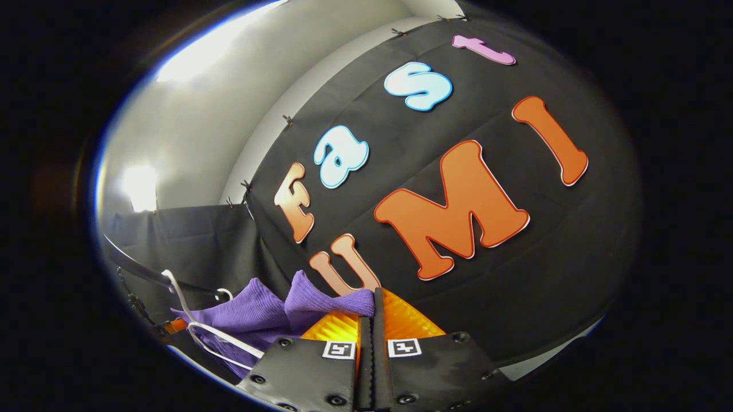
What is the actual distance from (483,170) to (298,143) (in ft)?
2.525

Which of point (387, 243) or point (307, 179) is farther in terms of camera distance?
point (307, 179)

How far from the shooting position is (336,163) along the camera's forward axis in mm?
653

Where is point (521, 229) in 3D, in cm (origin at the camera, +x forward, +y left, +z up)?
(34.3, -38.9, -5.4)

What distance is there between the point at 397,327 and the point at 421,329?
0.046ft

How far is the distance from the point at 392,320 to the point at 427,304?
0.540 metres

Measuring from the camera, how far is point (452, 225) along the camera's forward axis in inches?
17.55

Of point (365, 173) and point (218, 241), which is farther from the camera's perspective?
point (218, 241)

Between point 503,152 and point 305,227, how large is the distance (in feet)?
2.540

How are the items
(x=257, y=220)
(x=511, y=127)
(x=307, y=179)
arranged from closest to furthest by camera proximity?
(x=511, y=127)
(x=307, y=179)
(x=257, y=220)

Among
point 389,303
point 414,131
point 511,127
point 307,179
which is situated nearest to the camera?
point 389,303

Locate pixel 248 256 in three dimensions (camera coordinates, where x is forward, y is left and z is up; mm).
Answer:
(827, 655, -288)

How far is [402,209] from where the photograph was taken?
51.7 centimetres

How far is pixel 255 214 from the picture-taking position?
1004 mm

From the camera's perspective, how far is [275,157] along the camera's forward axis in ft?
2.921

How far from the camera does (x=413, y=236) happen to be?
1.659 feet

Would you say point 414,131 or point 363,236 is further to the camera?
point 363,236

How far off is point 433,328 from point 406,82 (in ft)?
2.346

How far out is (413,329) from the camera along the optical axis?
0.080 m

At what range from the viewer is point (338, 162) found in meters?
0.647

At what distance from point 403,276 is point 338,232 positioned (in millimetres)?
287

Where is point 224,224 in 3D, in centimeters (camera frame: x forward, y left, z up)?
(85.4, 86.5, -9.3)

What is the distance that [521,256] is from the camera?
0.347 m
